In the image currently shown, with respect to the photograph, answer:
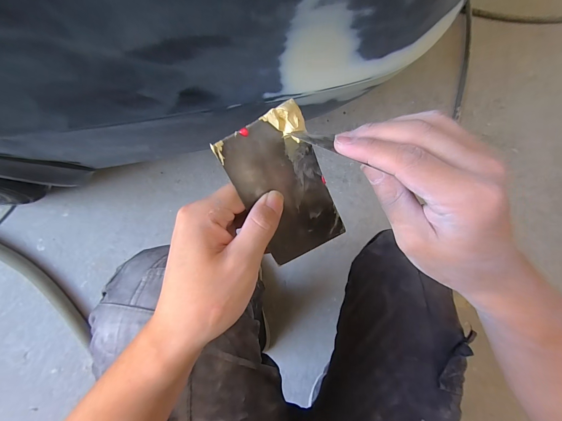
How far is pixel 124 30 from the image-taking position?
21.4 centimetres

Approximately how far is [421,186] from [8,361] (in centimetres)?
98.9

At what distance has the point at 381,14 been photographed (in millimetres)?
230

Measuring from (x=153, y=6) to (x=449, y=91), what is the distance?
0.839 metres

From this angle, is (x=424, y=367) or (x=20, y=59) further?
(x=424, y=367)

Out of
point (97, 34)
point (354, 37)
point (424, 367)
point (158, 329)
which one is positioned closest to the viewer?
point (158, 329)

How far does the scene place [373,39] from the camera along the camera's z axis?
0.830 ft

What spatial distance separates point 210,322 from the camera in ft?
0.587

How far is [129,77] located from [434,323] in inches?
19.85

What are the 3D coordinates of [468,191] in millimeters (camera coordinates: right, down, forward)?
(102, -10, 154)

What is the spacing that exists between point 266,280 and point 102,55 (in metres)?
0.575

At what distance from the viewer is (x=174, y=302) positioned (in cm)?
18.2

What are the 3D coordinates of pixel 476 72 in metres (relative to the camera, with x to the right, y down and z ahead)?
(0.544, -0.385, 0.789)

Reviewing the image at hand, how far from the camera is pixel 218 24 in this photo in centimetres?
21.9

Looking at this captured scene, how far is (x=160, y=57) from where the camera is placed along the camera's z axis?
0.805ft

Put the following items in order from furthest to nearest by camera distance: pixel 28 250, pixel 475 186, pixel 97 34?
pixel 28 250 > pixel 97 34 > pixel 475 186

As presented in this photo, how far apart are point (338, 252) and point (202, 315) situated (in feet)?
1.932

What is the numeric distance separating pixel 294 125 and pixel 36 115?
284 mm

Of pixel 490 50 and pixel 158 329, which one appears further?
pixel 490 50

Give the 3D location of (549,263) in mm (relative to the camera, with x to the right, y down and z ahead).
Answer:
(674, 134, 710)

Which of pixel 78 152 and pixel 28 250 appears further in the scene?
pixel 28 250

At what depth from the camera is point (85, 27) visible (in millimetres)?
209

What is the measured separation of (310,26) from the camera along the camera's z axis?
0.754 feet
